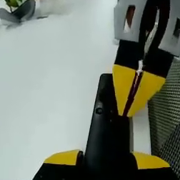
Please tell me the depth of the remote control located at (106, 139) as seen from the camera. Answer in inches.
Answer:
~5.1 inches
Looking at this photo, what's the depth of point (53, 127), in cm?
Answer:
~15.9 centimetres
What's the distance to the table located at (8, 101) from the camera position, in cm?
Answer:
~19.4 centimetres
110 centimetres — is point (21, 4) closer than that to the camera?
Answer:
yes
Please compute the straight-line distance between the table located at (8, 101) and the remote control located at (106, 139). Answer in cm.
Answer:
~14.8 centimetres
